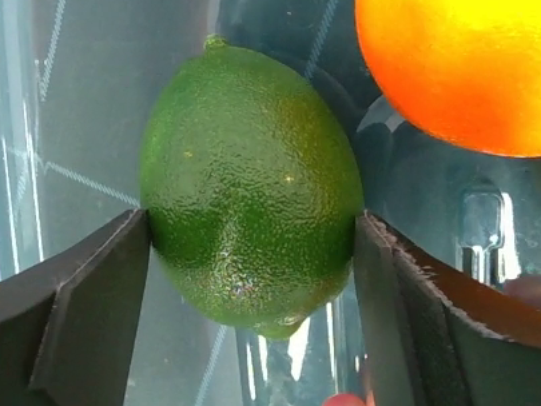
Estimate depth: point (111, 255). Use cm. about 10.8 cm
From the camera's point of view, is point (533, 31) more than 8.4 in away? no
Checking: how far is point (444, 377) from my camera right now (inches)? about 3.0 in
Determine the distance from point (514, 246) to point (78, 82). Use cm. about 17.4 cm
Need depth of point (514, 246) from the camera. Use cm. about 17.9 cm
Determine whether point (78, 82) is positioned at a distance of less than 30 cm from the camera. yes
